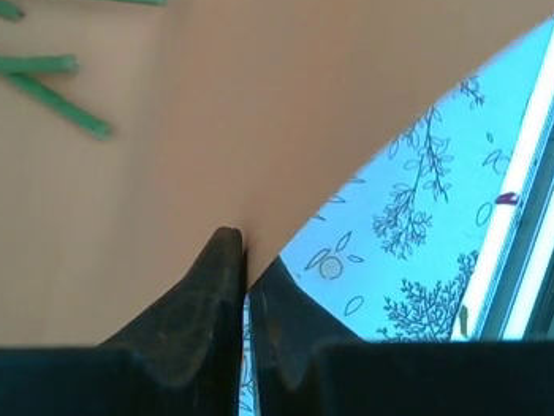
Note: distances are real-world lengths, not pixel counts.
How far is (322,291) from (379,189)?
38 millimetres

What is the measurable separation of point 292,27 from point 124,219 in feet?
0.272

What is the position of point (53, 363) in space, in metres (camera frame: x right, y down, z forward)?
(-0.012, 0.008, 0.034)

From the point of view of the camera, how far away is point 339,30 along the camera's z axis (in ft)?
0.627

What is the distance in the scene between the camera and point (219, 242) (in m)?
0.136

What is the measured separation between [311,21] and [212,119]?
4.4cm

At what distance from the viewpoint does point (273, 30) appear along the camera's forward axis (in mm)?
196

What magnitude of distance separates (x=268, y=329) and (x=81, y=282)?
0.437 ft

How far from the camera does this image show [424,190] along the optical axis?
203mm

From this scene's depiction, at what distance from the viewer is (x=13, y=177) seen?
203 mm

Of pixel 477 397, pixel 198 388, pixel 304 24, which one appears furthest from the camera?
pixel 304 24

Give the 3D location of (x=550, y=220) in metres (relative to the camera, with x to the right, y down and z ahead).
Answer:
(0.088, 0.004, 0.206)

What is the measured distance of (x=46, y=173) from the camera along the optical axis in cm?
20.3

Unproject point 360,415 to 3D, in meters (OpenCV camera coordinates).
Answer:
(0.004, 0.011, 0.033)

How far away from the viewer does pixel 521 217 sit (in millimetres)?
206

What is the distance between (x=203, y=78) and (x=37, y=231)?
0.249 ft

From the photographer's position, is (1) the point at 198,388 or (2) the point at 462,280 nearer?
(1) the point at 198,388

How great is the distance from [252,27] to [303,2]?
1.8 centimetres

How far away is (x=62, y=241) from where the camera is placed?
8.05 inches

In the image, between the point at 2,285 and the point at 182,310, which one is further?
the point at 2,285

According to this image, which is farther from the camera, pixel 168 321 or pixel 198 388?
pixel 168 321

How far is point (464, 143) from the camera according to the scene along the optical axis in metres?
0.202

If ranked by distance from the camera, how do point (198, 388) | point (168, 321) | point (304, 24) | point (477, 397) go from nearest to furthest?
point (477, 397)
point (198, 388)
point (168, 321)
point (304, 24)
